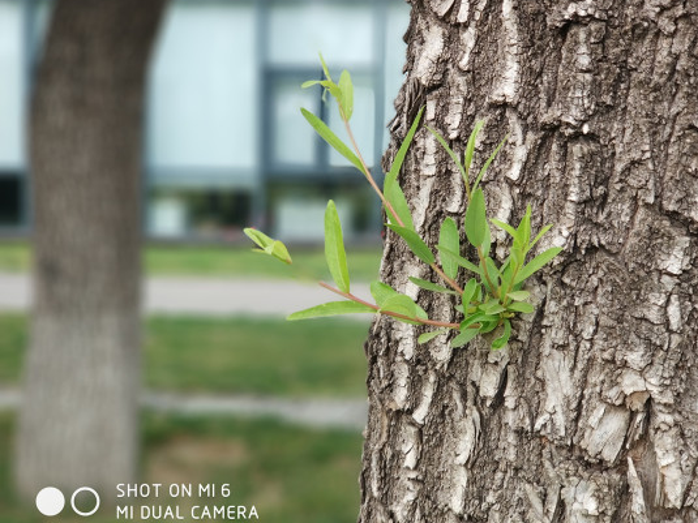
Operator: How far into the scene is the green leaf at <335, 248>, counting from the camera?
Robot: 727 millimeters
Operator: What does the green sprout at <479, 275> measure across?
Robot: 166 millimeters
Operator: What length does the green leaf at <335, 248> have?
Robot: 50 millimeters
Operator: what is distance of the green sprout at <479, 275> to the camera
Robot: 744 millimeters
